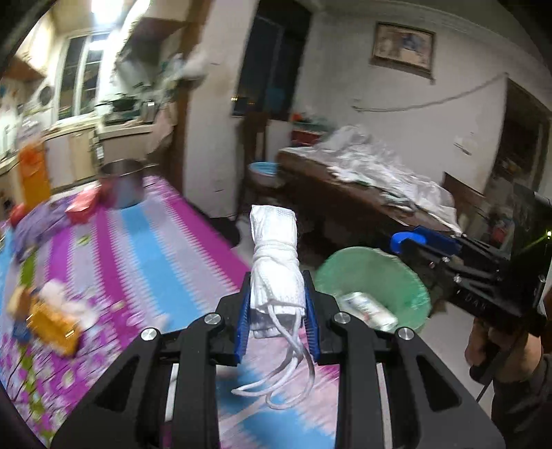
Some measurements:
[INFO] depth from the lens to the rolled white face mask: 11 cm
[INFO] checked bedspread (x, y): no checked bedspread in view
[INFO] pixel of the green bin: (372, 293)
